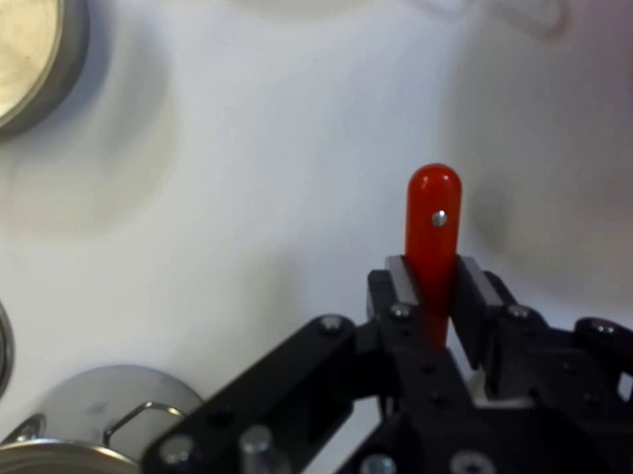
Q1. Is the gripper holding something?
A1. Yes, it is.

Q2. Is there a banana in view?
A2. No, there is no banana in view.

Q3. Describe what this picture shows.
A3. A black gripper holds a red handle with a metal rivet above a white surface, with round metal items partly in view on the left.

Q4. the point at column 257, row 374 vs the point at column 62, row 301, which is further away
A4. The point at column 62, row 301 is deeper.

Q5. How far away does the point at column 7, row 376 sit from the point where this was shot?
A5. Its depth is about 229 mm.

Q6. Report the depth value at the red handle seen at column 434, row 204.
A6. I'd estimate 153 mm.

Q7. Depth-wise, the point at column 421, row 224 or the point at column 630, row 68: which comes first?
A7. The point at column 421, row 224.

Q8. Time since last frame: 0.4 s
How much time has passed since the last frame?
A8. 0.4 s

